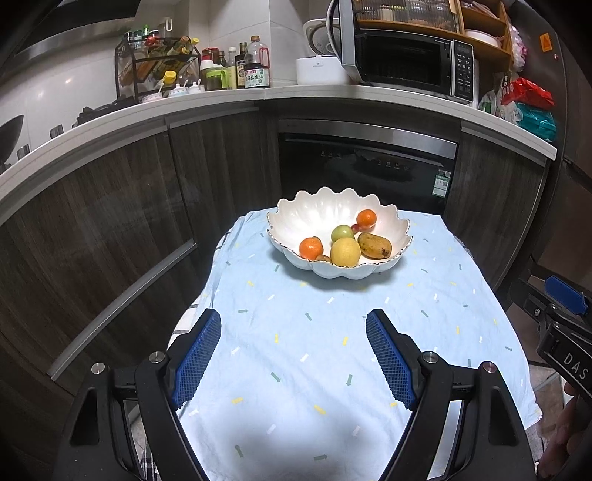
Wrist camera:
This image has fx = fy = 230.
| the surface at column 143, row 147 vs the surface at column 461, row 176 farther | The surface at column 461, row 176 |
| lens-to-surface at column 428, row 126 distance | 0.474 metres |
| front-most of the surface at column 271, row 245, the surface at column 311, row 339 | The surface at column 311, row 339 |
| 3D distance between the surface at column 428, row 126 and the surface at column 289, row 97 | 0.423 metres |
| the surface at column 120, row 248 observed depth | 0.399 metres |
